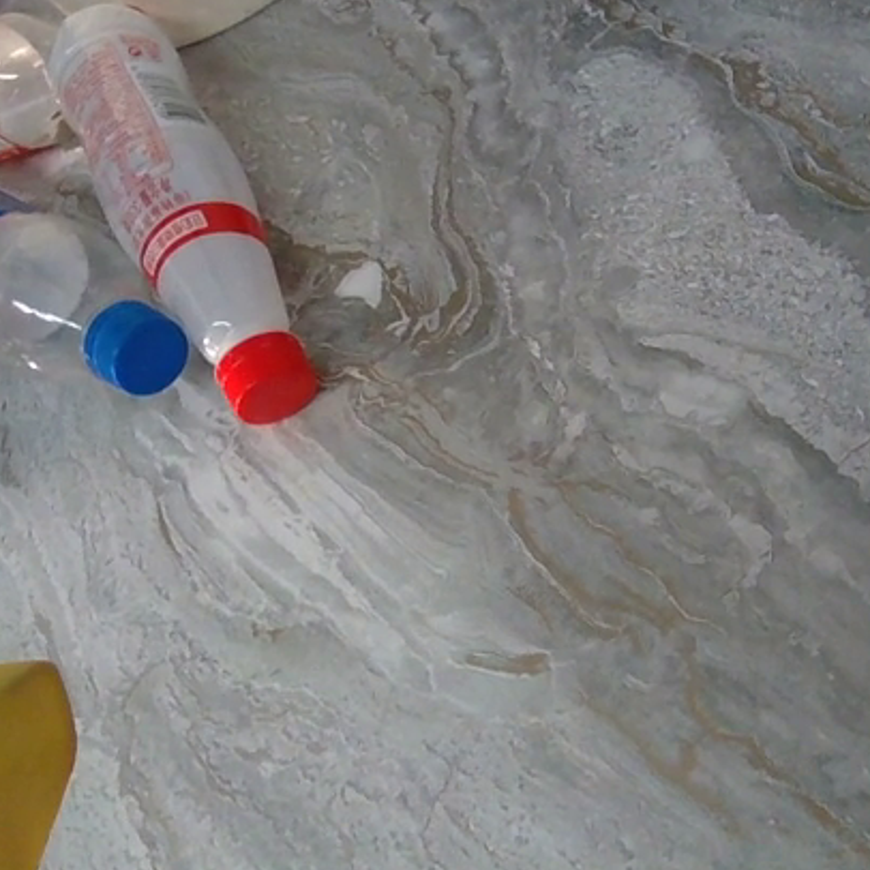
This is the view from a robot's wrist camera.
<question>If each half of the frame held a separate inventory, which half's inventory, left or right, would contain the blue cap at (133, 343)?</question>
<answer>left</answer>
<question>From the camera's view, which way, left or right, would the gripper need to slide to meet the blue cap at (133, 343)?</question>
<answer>left</answer>
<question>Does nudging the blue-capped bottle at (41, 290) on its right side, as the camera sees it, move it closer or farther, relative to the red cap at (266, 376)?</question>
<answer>farther</answer>
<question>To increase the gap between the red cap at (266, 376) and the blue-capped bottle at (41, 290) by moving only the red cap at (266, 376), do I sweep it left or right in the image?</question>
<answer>right</answer>
